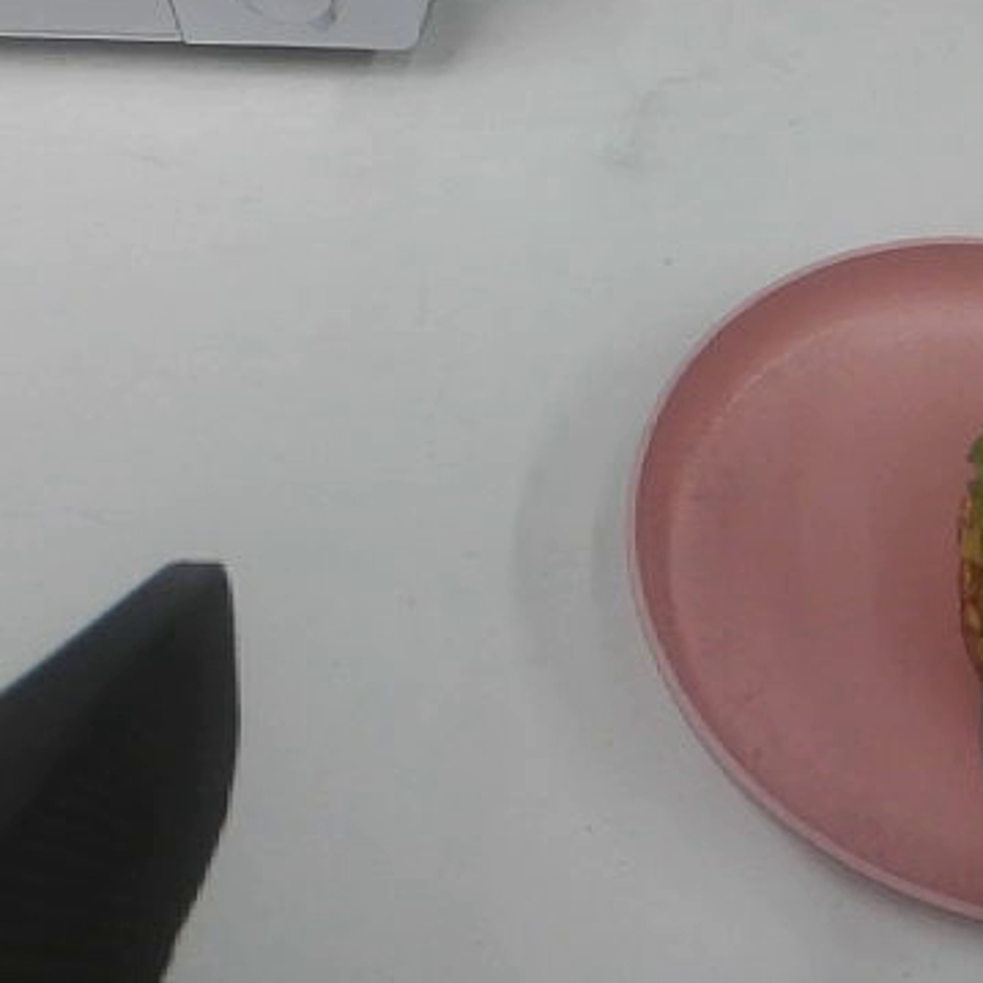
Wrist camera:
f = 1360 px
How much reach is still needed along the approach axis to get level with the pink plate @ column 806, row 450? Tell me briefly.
The pink plate is 0.267 m ahead.

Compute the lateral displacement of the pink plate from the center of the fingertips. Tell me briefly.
About 0.064 m to the right.

